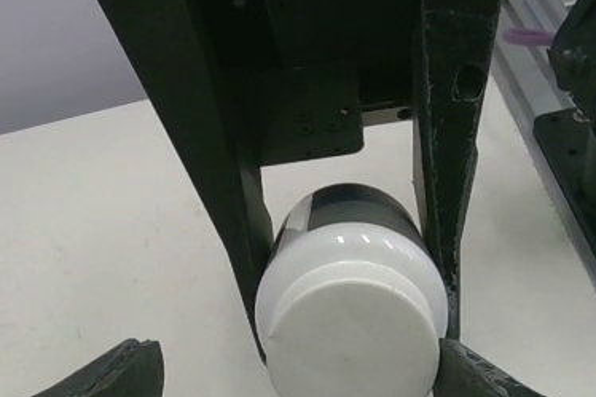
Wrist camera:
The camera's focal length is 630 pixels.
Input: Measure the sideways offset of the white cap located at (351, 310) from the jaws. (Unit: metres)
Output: 0.012 m right
